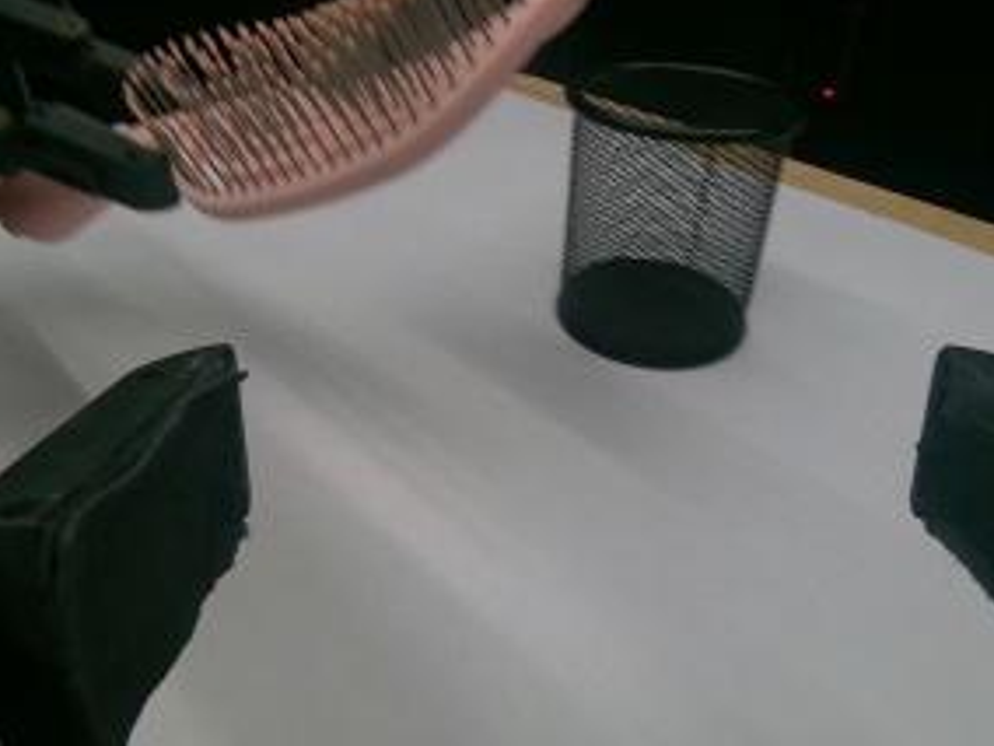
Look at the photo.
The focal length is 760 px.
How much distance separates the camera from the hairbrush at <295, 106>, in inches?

The depth is 7.4 in.

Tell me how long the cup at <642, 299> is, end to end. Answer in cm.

close to 12.6 cm

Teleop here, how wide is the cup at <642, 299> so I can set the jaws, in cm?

roughly 7.5 cm

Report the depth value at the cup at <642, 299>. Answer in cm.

I'd estimate 29.2 cm.

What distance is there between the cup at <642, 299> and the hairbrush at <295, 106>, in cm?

Estimated: 15.3 cm.

